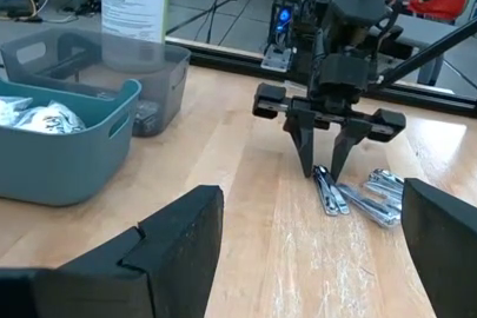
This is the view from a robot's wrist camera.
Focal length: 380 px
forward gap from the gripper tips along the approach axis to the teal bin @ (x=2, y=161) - 17.0 centimeters
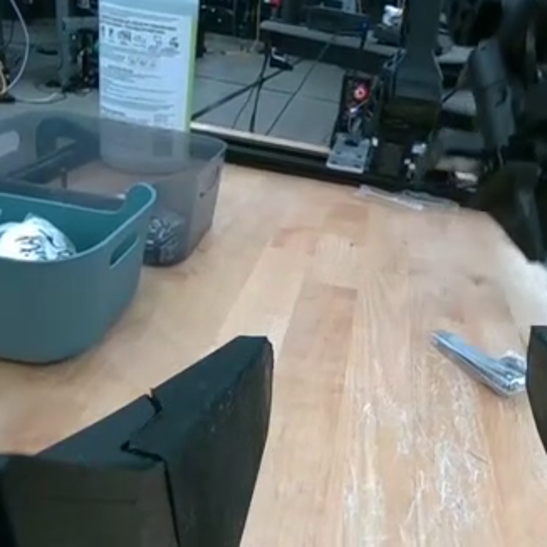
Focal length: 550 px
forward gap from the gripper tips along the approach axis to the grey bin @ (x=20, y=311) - 17.1 centimeters
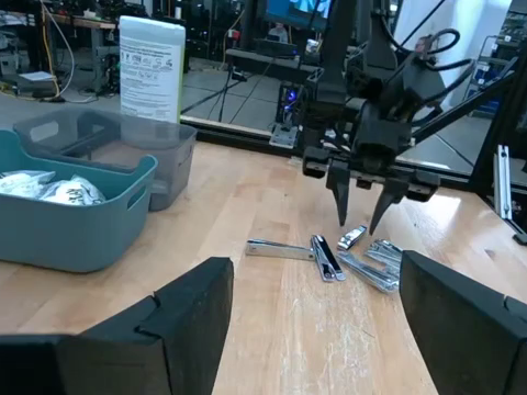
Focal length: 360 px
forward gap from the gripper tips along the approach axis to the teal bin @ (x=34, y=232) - 17.1 centimeters
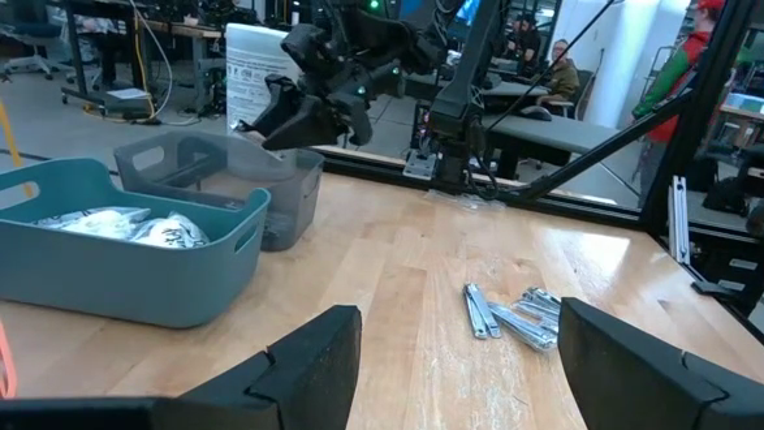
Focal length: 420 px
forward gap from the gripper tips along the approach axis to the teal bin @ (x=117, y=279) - 17.0 centimeters
